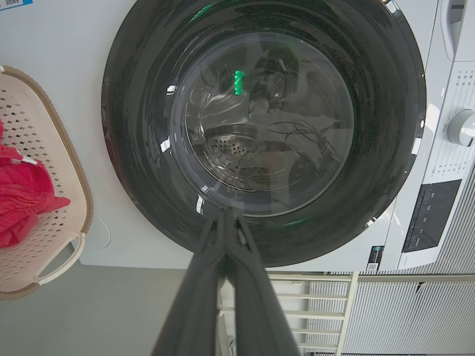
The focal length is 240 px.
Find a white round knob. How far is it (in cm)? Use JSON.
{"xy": [466, 127], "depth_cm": 32.7}
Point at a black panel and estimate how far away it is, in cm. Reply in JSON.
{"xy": [431, 214], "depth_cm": 39.7}
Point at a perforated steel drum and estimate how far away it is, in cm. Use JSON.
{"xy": [237, 154], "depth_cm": 41.9}
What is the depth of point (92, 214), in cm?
44.7
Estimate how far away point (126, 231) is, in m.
0.496
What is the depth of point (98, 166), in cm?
44.0
